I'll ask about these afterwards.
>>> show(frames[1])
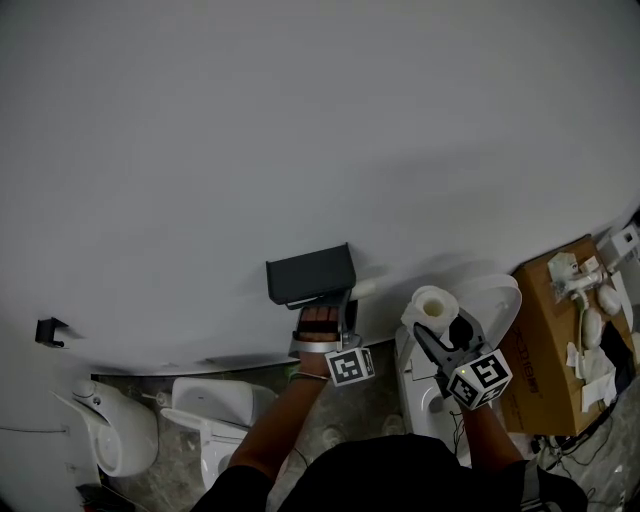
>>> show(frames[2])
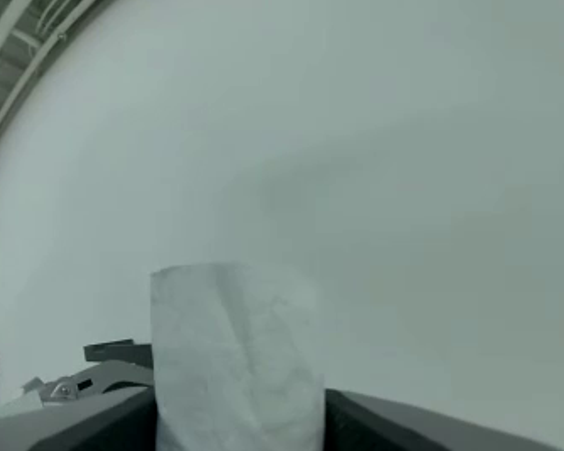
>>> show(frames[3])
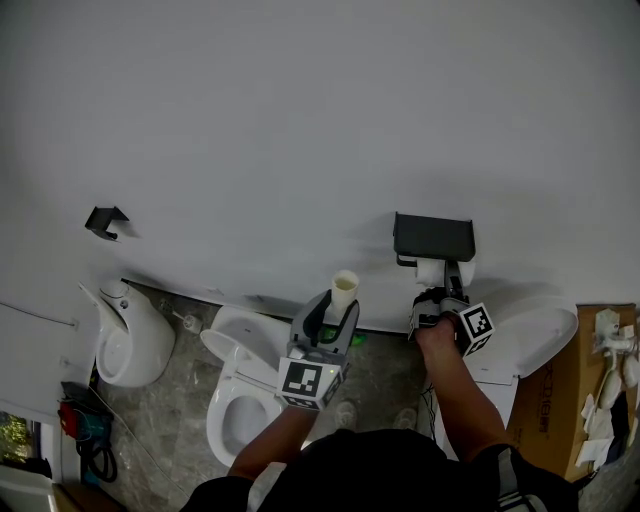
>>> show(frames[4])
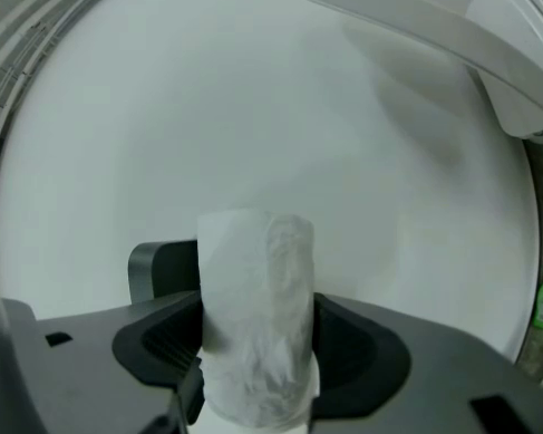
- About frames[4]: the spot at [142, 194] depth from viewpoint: 197 millimeters
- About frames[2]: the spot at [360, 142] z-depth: 315 millimeters
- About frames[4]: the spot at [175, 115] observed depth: 209 millimeters
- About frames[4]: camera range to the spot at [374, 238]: 205 millimeters
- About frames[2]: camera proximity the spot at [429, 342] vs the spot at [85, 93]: The spot at [429, 342]
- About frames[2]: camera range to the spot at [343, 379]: 246 millimeters
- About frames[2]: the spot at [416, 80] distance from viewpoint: 317 millimeters
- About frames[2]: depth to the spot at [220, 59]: 442 millimeters
